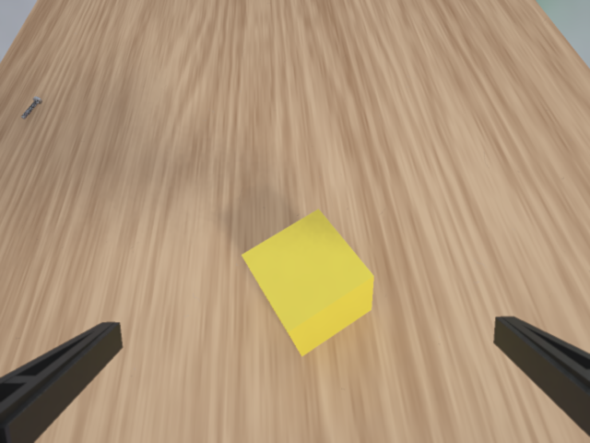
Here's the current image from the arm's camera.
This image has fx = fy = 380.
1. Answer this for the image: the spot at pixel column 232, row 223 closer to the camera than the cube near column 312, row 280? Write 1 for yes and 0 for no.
0
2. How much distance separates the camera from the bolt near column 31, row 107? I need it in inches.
14.1 inches
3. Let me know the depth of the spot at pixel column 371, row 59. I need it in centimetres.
32.9 centimetres
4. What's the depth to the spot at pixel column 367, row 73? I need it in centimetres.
32.0 centimetres
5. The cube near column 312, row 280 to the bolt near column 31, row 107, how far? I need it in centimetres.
34.4 centimetres
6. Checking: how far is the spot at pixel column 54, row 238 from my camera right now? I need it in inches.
10.8 inches
